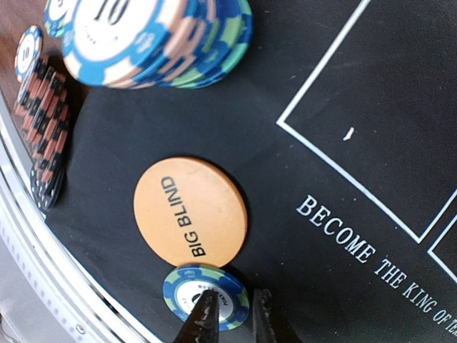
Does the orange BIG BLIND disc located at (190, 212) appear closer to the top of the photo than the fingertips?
Yes.
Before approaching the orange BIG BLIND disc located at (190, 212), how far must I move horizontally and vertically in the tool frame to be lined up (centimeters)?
1.7 cm to the left; 3.7 cm up.
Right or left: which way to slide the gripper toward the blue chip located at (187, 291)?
Left.
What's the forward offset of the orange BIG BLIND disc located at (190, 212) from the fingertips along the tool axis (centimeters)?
1.3 cm.
